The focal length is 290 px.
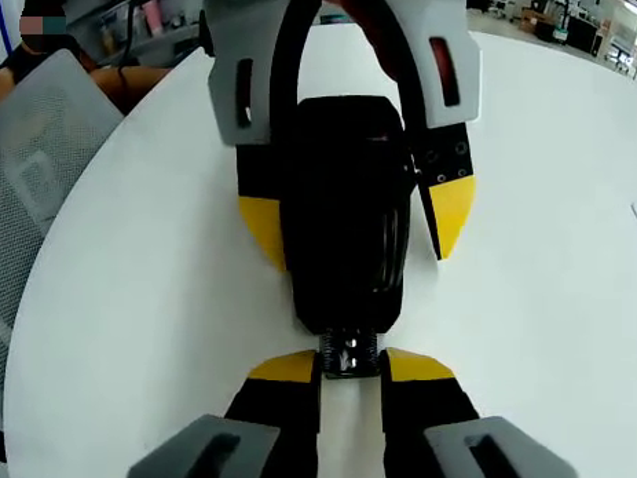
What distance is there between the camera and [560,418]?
88 millimetres

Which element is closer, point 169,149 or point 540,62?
point 169,149

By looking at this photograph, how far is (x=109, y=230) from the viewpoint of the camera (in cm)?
19.7

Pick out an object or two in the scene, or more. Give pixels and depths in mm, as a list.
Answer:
- blade hook (350, 350): 115 mm

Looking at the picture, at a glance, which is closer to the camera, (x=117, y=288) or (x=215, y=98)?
(x=215, y=98)

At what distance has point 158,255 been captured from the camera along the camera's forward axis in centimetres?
17.6

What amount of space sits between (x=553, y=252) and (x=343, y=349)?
144 millimetres

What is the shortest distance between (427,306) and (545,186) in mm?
140

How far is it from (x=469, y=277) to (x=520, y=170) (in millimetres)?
112

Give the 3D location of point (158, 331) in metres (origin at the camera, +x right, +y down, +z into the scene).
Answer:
(-0.094, 0.055, 0.146)

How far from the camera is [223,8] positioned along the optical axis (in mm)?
77

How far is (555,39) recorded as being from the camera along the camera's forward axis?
90.35 inches

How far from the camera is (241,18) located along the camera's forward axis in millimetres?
79

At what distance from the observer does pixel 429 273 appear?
14.8cm

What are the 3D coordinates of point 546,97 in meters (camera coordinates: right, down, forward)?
(0.276, -0.171, 0.243)

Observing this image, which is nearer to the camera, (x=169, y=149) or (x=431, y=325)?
(x=431, y=325)

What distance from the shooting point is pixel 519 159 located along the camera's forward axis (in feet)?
0.62

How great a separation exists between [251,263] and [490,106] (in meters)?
0.26
